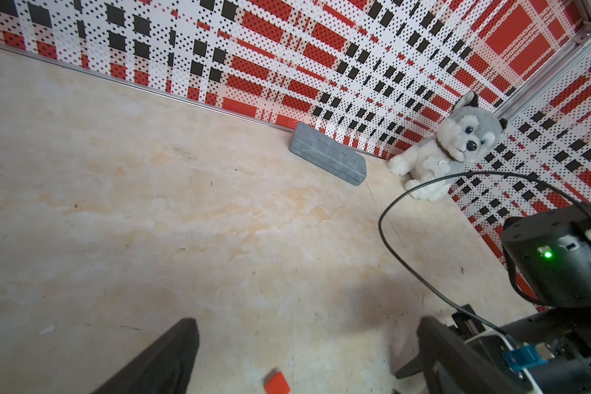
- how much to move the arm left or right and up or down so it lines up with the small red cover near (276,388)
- Shift 1.0 inches left and 5.5 inches down.
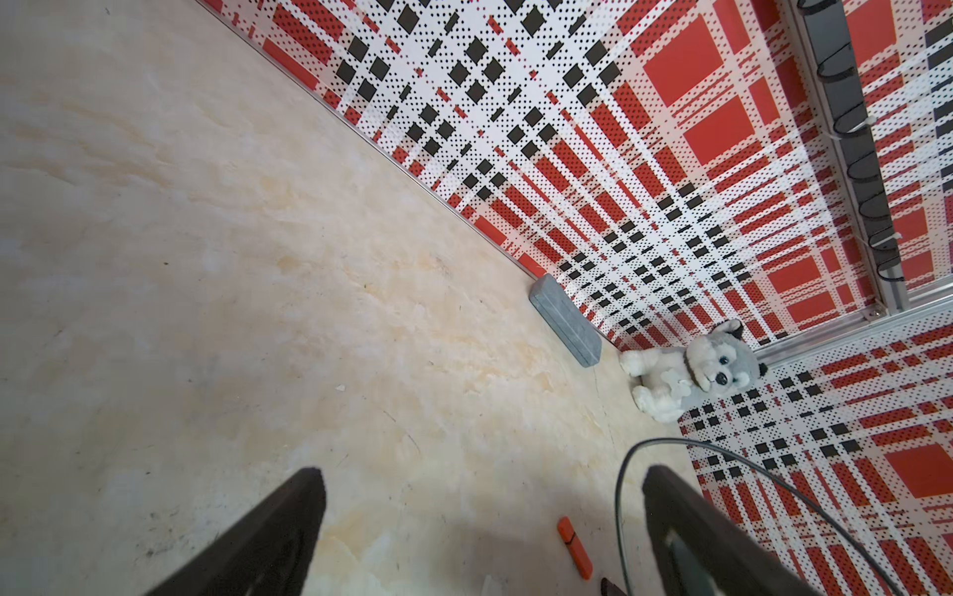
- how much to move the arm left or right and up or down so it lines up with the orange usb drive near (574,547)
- Shift 4.0 inches right and 12.1 inches down.
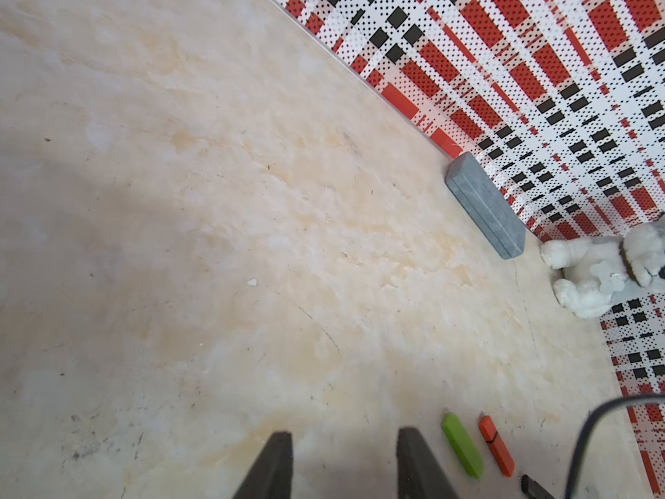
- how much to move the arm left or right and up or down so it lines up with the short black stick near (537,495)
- Shift 8.2 inches right and 11.8 inches down.
